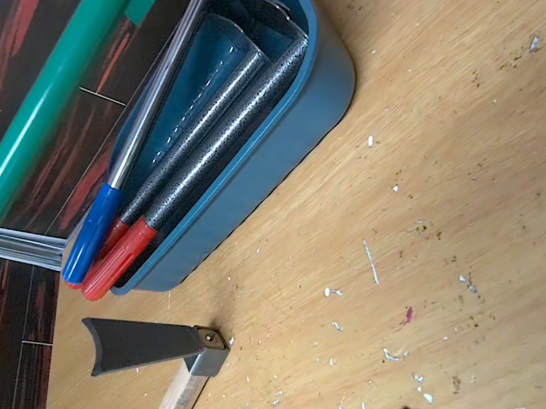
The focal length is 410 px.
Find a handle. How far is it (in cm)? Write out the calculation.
Pixel: (103, 212)
Opposite edges: (67, 282), (116, 188)
Size in pixels = √((116 − 67)² + (282 − 188)²) = 106 px
Real size ≈ 11.1 cm
Distance = focal length × real size ÷ size in pixels = 410 × 11.1 ÷ 106 = 42.9 cm
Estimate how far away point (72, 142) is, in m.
0.768
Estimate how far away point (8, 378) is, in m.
0.840
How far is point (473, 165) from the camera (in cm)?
24.8
